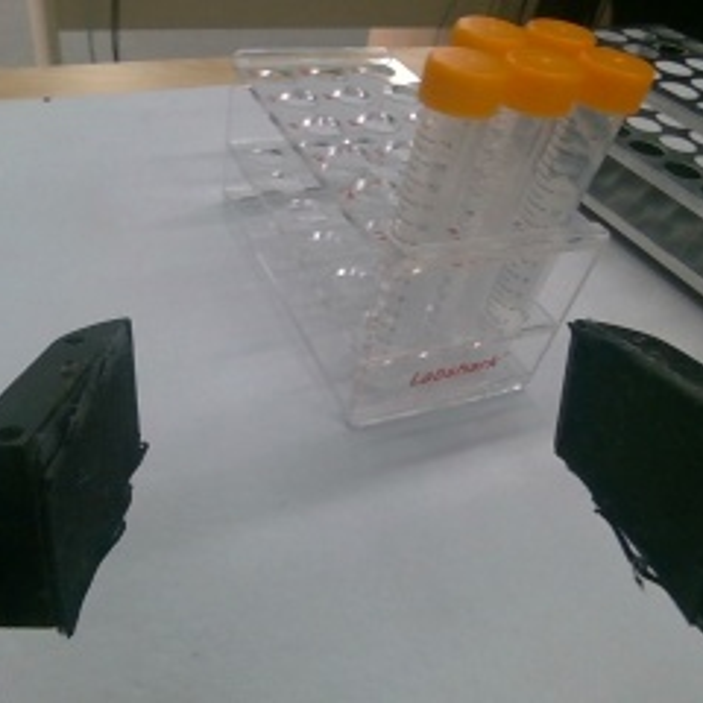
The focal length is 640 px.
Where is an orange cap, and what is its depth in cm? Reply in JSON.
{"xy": [464, 74], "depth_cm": 16.0}
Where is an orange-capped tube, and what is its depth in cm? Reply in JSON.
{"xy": [484, 33], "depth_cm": 17.4}
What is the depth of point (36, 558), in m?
0.07
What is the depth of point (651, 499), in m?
0.08
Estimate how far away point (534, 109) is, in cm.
16.3
